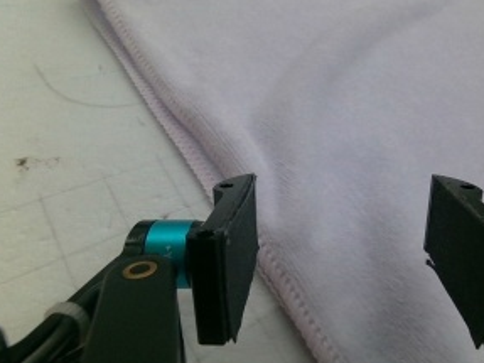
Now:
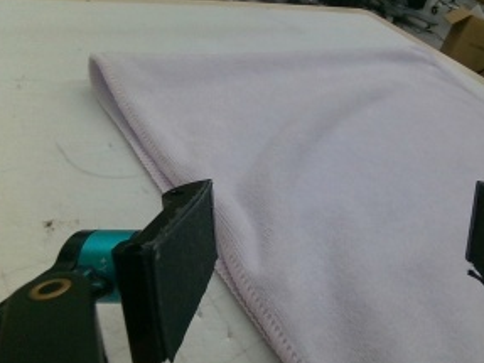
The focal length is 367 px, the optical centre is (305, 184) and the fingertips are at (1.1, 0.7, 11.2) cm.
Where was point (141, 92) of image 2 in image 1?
[135, 3]
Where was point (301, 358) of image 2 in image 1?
[326, 335]
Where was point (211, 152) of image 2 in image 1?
[220, 76]
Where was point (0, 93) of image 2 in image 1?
out of view
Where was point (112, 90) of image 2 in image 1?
out of view
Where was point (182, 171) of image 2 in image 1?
[184, 98]
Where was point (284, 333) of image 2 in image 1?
[305, 303]
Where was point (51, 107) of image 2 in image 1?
[29, 21]
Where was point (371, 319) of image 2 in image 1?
[416, 287]
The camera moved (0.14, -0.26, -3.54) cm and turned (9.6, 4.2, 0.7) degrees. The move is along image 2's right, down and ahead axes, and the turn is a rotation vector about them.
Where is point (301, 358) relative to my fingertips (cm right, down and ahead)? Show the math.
In image 1: (326, 335)
Lens distortion: small
With the camera's turn undone = (326, 335) rotated by (-9.6, -4.2, -0.7) degrees = (302, 413)
Disparity in y = 413 - 358 = 55 px
Pixels from centre = 413 - 184 = 229 px
Depth = (focal length * move down - pixels from centre * move ahead) / disparity = (367 * (-0.26) - 229 * (-3.54)) / 55 = (-95.42 - (-810.66)) / 55 = 715.24 / 55 = 13.0 cm
Right of the camera = (x - centre x) * depth / focal length = (301 - 305) * 13.0 / 367 = -0.1 cm
Down from the camera = (y - centre y) * depth / focal length = (358 - 184) * 13.0 / 367 = 6.2 cm
Offset = (right, down, depth) - fingertips = (-0.1, 6.2, 13.0) - (1.1, 0.7, 11.2) = (-1.2, 5.5, 1.8) cm
Between the fingers? no
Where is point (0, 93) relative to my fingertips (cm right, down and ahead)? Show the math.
In image 1: out of view, so can't triangulate
Depth by eye ≈ 20.0 cm
Right of the camera ≈ -16.8 cm
Down from the camera ≈ -5.0 cm
Offset = (right, down, depth) - fingertips = (-16.8, -5.0, 20.0) - (1.1, 0.7, 11.2) = (-17.9, -5.7, 8.8) cm
Between the fingers? no
